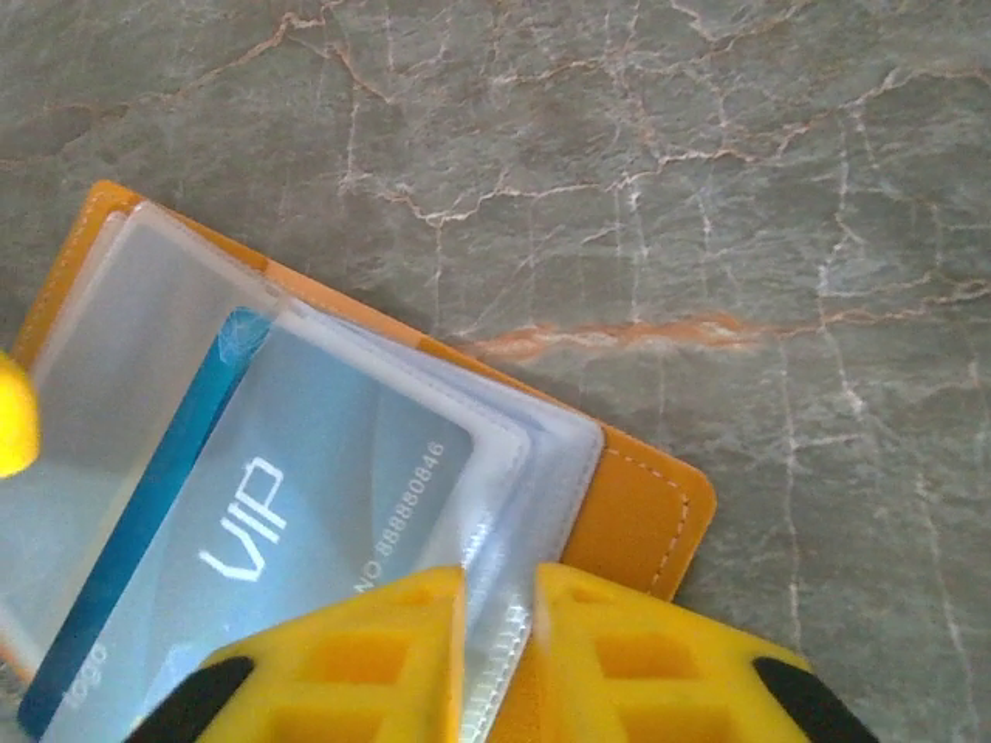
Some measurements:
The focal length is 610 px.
Tell me the sideways offset of the light blue VIP card at (312, 496) relative to the end effector. Tell me briefly.
Approximately 32mm to the left.

Find the gripper-frame vertical offset from the pointing axis to the light blue VIP card at (312, 496). Tell me briefly.
Looks like 8mm up.

Report the distance the light blue VIP card at (312, 496) lies ahead of the fingertips along the gripper's heading. Tell me briefly.
Roughly 13mm ahead of the tips.

